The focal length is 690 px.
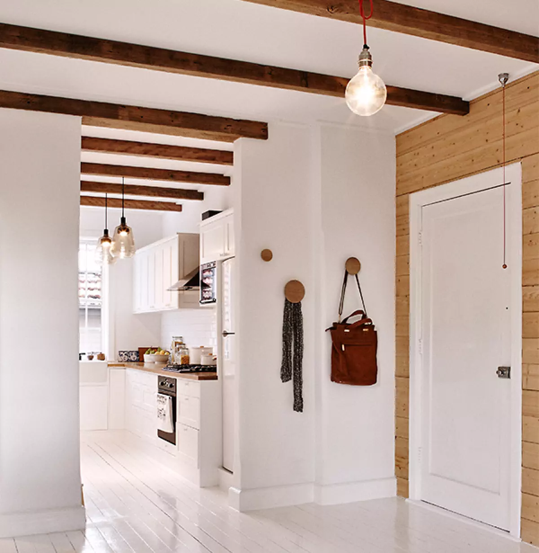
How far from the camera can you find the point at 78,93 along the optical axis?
470cm

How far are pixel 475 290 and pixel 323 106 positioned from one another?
1727mm

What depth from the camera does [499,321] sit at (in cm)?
451

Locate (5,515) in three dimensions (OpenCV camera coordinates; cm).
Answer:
(-168, 152, 438)

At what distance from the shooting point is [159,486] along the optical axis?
579 cm

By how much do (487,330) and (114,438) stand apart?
17.1 ft

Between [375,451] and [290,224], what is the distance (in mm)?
1907

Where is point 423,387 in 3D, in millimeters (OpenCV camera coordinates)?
(1169, 839, 5207)

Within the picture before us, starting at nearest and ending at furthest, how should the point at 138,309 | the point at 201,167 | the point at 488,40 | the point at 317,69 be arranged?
the point at 488,40, the point at 317,69, the point at 201,167, the point at 138,309

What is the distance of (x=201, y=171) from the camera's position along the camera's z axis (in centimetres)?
720

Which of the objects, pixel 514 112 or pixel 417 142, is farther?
pixel 417 142

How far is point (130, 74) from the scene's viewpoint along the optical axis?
441 centimetres

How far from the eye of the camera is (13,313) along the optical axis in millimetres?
4508

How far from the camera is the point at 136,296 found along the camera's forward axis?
30.6ft

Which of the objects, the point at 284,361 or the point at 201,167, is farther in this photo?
the point at 201,167

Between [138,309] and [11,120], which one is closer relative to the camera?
[11,120]

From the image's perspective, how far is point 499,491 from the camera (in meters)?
4.45

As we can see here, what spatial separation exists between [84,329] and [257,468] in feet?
16.4

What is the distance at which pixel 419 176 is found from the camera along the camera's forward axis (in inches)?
210

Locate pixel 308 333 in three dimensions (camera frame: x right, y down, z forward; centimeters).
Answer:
(31, 45, 538)

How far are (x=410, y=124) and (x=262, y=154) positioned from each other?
1.19 metres

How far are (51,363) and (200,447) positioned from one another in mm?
1673

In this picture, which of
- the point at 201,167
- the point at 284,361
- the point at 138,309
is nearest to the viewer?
the point at 284,361
